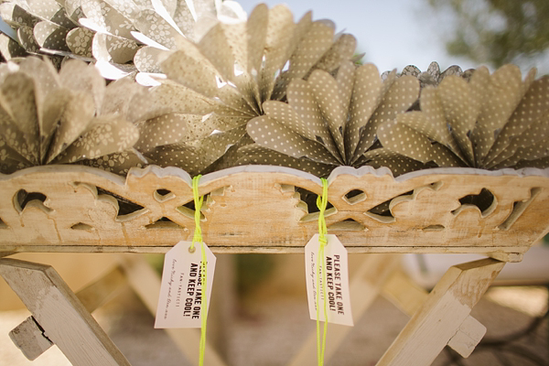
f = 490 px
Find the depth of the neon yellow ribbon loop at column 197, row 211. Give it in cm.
47.4
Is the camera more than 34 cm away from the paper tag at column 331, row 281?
Yes
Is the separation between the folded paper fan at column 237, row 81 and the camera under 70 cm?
Yes
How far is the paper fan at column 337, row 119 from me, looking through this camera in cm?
46.9
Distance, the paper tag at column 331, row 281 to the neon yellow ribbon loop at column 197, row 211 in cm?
15.5
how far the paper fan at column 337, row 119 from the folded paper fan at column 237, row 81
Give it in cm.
10.2
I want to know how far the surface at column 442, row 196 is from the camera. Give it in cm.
47.6
